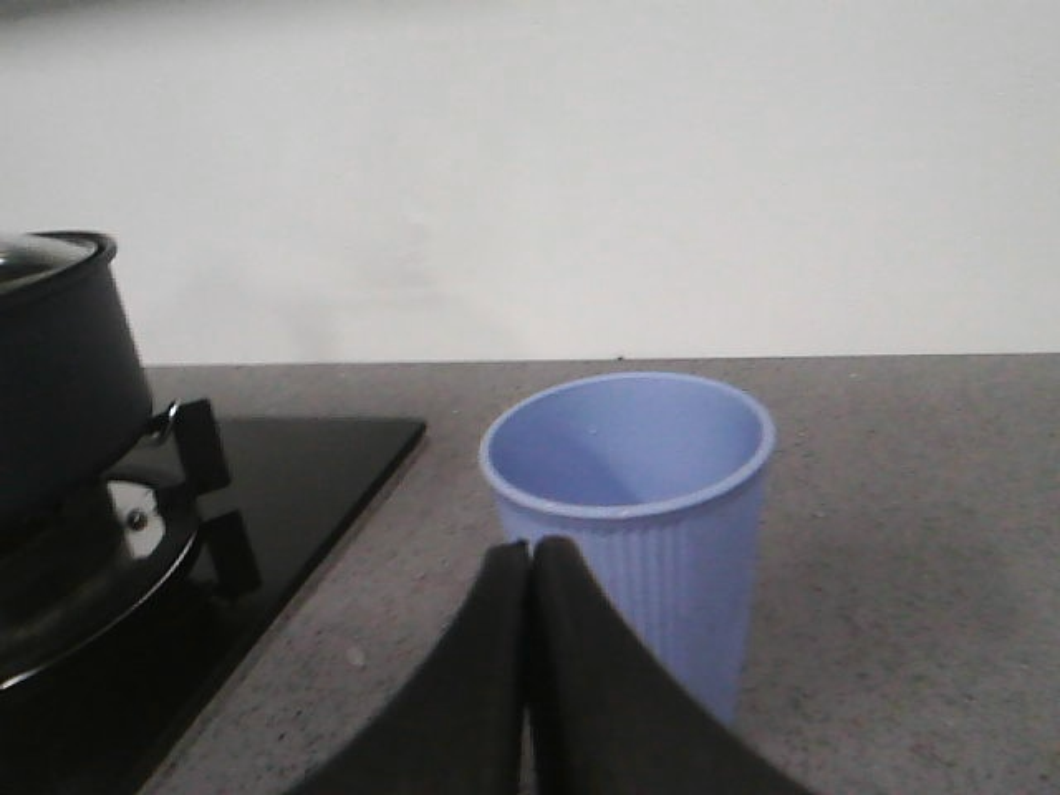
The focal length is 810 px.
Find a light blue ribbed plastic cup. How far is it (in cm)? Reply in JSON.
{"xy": [638, 464], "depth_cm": 27.3}
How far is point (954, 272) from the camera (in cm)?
47.6
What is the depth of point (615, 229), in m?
0.52
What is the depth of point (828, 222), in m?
0.48
